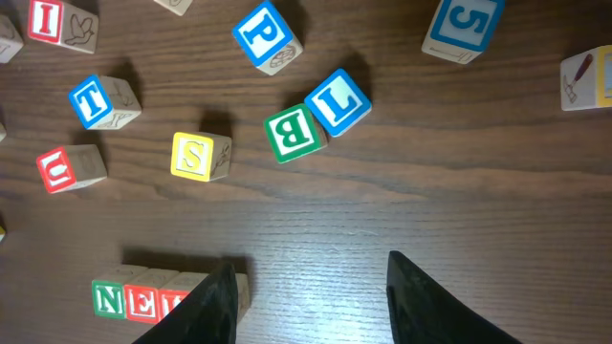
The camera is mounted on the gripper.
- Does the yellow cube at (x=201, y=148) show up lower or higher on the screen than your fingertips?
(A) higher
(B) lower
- (A) higher
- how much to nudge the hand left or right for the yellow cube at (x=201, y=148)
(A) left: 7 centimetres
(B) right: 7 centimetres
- (A) left: 7 centimetres
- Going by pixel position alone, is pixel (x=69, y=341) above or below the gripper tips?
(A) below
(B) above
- (A) below
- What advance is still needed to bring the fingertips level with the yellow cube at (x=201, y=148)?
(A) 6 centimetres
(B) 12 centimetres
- (B) 12 centimetres
